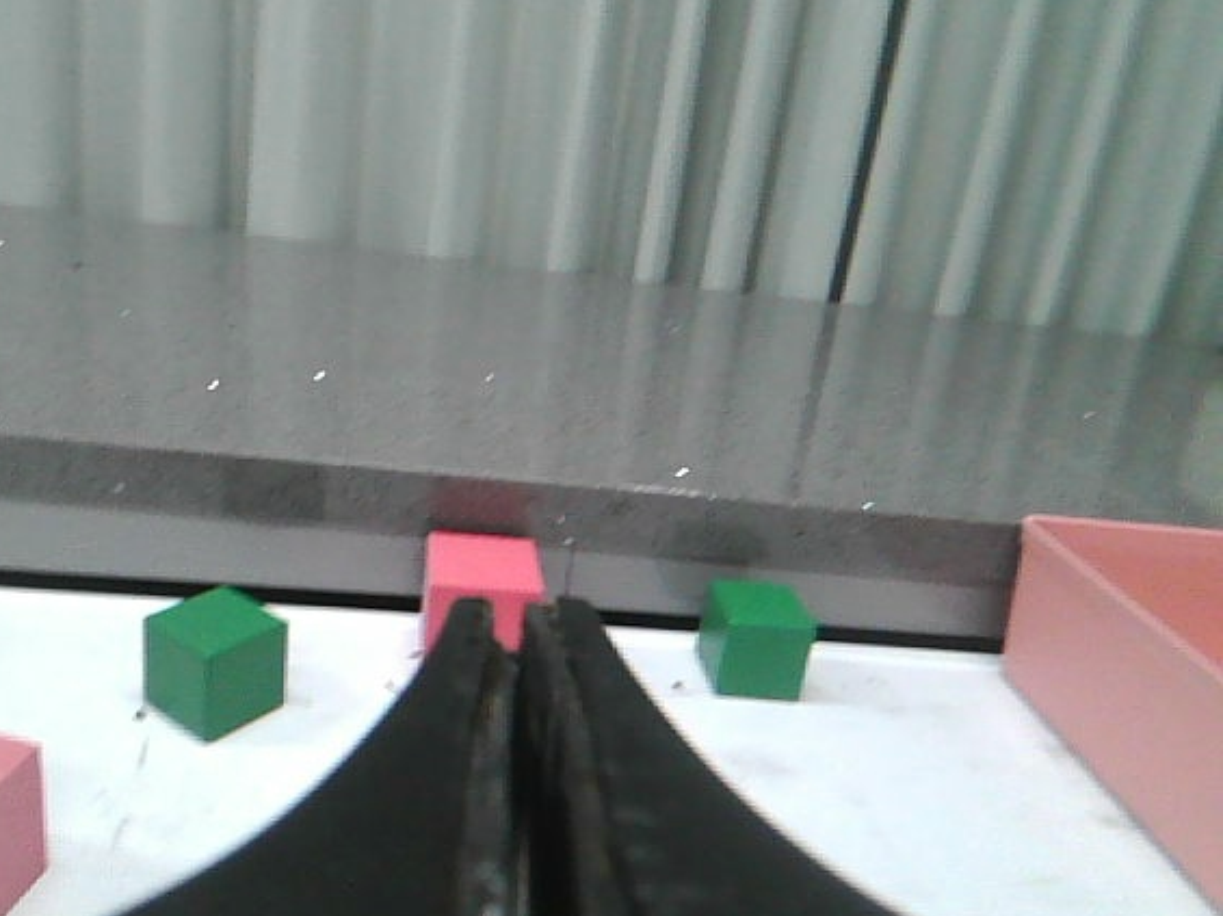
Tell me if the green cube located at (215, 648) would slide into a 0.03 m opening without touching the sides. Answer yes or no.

No.

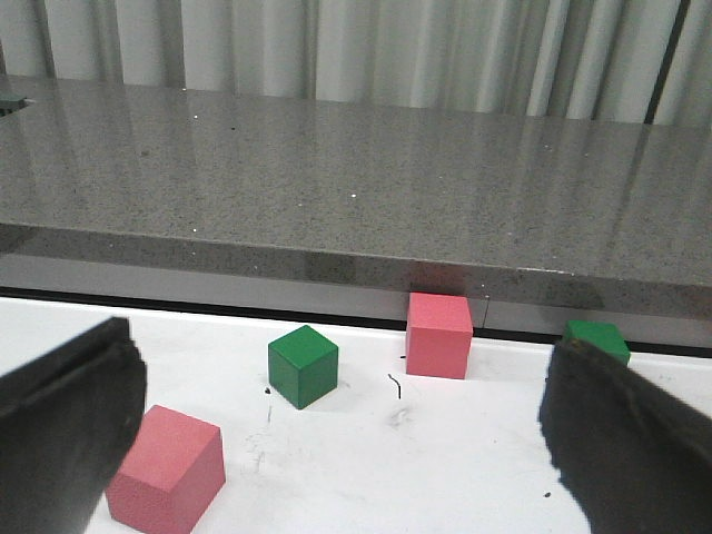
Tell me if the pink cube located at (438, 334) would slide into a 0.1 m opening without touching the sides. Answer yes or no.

Yes.

